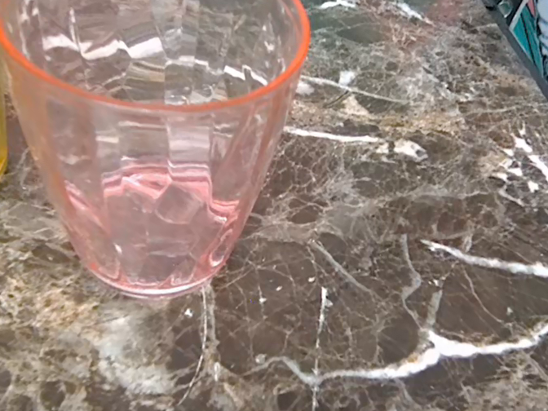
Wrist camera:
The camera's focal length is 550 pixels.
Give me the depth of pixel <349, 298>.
Around 0.213 m.

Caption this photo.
Pink tumbler on brown marble

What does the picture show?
A see-through pink tumbler with an orange-red rim stands on a dark brown marbled surface with white veins.

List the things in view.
A clear pink tumbler, a sliver of something yellow at the left edge, and a partly seen dark-edged item at the top right, on a brown marbled surface.

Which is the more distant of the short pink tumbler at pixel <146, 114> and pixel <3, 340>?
Pixel <3, 340> is further.

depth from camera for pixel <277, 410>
Roughly 0.180 m.

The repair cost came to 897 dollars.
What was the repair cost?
897 dollars

